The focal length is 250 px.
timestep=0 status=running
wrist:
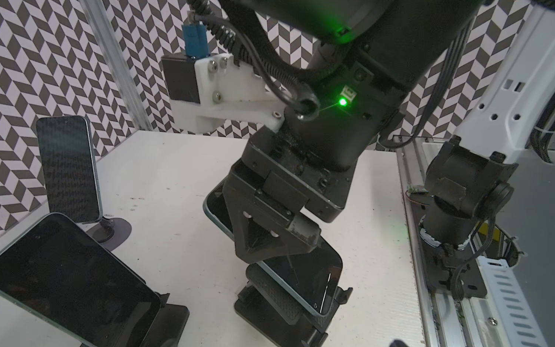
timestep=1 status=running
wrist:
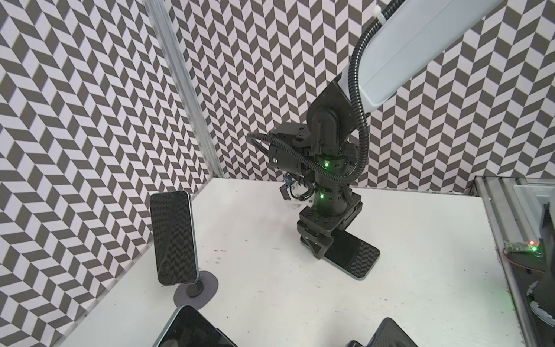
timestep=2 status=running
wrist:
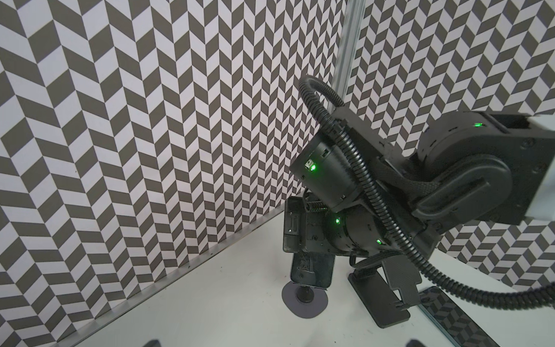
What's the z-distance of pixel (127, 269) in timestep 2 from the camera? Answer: approx. 16.0 inches
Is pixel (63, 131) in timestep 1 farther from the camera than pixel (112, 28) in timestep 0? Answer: no
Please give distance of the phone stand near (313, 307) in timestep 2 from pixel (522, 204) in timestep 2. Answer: approx. 14.0 inches
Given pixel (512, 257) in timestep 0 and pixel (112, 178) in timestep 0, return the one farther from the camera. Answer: pixel (112, 178) in timestep 0
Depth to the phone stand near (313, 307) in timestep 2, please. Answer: approx. 16.9 inches
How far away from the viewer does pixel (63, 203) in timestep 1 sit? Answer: approx. 17.9 inches
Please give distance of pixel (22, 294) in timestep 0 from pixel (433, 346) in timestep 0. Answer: approx. 15.9 inches
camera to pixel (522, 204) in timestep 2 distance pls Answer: approx. 6.2 inches
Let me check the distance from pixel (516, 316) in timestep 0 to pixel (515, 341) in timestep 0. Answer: approx. 1.4 inches
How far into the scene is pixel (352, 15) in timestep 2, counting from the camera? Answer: approx. 25.4 inches
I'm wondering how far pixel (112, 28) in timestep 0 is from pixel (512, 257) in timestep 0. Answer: approx. 36.6 inches
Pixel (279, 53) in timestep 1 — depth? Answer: approx. 23.9 inches
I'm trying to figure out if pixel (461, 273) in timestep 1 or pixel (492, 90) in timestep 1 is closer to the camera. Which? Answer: pixel (461, 273) in timestep 1
